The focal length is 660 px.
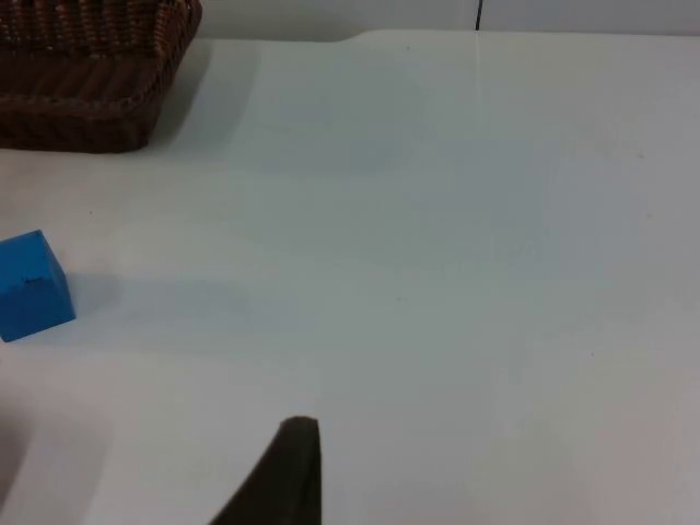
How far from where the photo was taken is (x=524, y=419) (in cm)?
42.5

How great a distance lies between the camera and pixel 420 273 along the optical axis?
50.5 cm

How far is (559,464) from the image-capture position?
1.329 feet

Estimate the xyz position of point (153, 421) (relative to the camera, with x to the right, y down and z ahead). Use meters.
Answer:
(-0.125, 0.090, 0.429)

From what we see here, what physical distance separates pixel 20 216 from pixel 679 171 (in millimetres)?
553

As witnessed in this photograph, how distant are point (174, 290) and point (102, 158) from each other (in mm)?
178

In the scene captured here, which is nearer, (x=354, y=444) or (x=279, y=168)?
(x=354, y=444)

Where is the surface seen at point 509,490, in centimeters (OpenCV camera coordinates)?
(9.4, 12.3, 39.5)

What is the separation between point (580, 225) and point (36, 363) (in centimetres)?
41.6

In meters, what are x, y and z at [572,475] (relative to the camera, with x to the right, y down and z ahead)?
(0.133, 0.116, 0.400)

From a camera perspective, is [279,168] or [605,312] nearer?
[605,312]

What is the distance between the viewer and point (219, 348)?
1.522 feet

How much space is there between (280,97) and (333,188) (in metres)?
0.14

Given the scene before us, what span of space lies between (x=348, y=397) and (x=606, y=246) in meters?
0.24

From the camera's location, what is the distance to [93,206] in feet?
1.83

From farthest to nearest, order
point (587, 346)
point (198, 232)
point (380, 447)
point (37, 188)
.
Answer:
point (37, 188)
point (198, 232)
point (587, 346)
point (380, 447)

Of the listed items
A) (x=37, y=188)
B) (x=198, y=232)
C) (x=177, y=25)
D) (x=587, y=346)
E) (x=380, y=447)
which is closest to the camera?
(x=380, y=447)

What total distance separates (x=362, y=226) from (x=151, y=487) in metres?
0.25

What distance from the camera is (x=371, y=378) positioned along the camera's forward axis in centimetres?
44.6

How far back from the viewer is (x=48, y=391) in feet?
1.46

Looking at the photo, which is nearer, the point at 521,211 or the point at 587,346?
the point at 587,346

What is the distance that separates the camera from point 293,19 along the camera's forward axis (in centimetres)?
72.2

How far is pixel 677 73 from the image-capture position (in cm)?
66.7
